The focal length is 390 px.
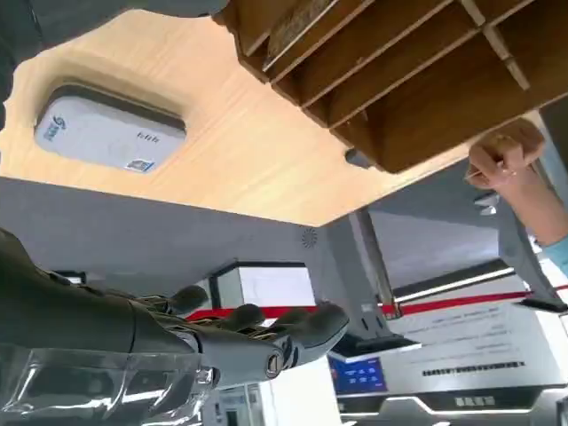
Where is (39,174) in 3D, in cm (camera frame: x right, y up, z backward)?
(-28.2, 4.5, -42.1)

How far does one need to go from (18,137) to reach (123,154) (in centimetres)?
10.3

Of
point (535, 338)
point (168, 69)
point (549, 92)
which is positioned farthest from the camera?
point (535, 338)

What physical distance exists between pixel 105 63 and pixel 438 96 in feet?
0.85

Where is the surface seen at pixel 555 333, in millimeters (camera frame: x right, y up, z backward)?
(3601, -1607, -5350)

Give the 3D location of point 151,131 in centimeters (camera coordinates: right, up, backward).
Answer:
(-12.5, 7.6, -35.1)

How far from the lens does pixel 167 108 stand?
371 mm

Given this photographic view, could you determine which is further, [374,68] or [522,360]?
[522,360]

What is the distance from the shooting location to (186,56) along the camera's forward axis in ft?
1.05

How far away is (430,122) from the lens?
264 millimetres

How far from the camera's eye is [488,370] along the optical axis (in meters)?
5.70

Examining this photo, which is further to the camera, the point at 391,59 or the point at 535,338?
the point at 535,338

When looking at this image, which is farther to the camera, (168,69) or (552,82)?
(168,69)

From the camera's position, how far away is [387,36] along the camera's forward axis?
0.681 feet

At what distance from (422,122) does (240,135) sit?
0.23 meters

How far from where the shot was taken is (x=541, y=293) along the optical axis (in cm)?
284.5

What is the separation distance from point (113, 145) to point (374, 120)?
0.24 m

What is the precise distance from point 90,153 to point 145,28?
0.458ft

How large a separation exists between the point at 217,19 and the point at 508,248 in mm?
3328

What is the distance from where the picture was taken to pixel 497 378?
5.62m

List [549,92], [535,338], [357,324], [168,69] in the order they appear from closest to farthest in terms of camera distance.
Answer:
[549,92], [168,69], [357,324], [535,338]

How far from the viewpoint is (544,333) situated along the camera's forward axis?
5413 millimetres

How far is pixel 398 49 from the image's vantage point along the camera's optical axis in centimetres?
22.9
